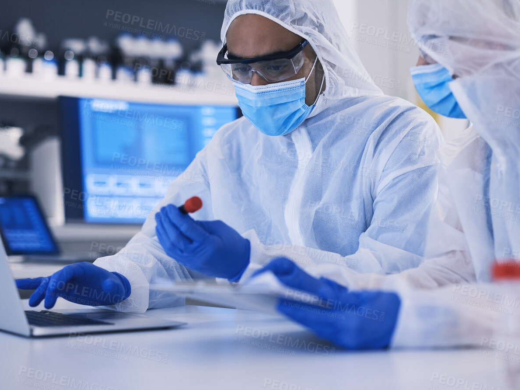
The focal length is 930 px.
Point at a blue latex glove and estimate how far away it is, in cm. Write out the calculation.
Pixel: (338, 309)
Edge pixels: (256, 273), (393, 332)
Size in the image = √((393 − 256)² + (332 − 273)²) = 149 px
True size ≈ 18.8 cm
Depth = focal length × true size ÷ size in the image = 930 × 18.8 ÷ 149 = 117.3 cm
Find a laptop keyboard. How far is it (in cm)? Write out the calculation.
Pixel: (59, 319)
Edge pixels: (25, 315), (114, 323)
Size in the image = √((114 − 25)² + (323 − 315)²) = 89 px
True size ≈ 13.0 cm
Depth = focal length × true size ÷ size in the image = 930 × 13.0 ÷ 89 = 135.8 cm
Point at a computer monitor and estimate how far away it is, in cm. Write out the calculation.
Pixel: (129, 154)
Edge pixels: (64, 182), (235, 105)
Size in the image = √((235 − 64)² + (182 − 105)²) = 188 px
True size ≈ 47.5 cm
Depth = focal length × true size ÷ size in the image = 930 × 47.5 ÷ 188 = 235.0 cm
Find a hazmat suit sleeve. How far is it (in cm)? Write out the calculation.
Pixel: (150, 249)
Edge pixels: (125, 311), (206, 149)
Size in the image = √((206 − 125)² + (311 − 149)²) = 181 px
True size ≈ 32.1 cm
Depth = focal length × true size ÷ size in the image = 930 × 32.1 ÷ 181 = 164.9 cm
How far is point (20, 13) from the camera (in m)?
2.884
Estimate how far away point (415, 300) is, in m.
1.191
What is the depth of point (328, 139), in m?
1.738
